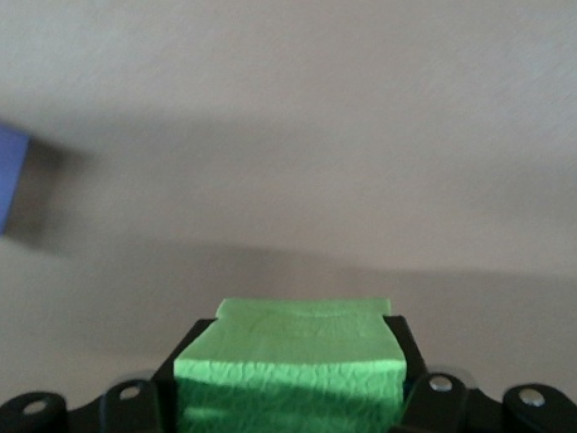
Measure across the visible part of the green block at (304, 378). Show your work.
Real size ≈ 5.6 cm
Endpoints: (175, 378), (403, 378)
Apparent size = 403 - 175 = 228 px
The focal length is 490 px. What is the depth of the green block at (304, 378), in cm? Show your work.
Depth = focal length × real size / apparent size = 490 × 5.6 / 228 = 12.0 cm
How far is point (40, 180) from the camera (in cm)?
26.5
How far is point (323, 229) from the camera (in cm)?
25.5
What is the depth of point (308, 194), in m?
0.25
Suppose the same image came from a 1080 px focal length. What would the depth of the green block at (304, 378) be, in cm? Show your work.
Depth = focal length × real size / apparent size = 1080 × 5.6 / 228 = 26.5 cm
